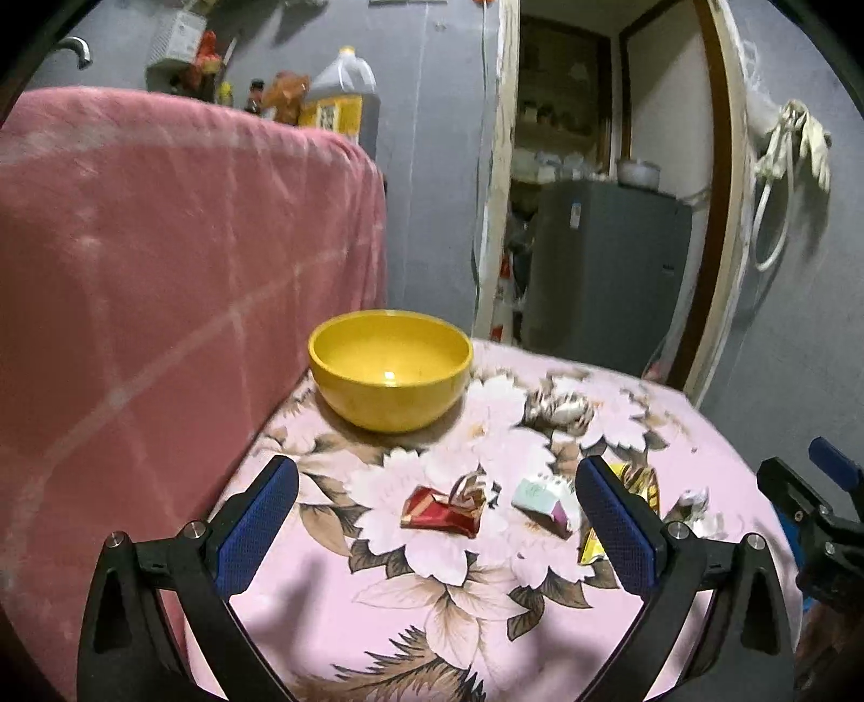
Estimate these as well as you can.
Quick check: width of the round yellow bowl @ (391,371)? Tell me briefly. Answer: Looks like 11.7 cm.
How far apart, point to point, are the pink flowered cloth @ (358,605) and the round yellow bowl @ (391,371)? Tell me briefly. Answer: Around 22.9 cm, point to point.
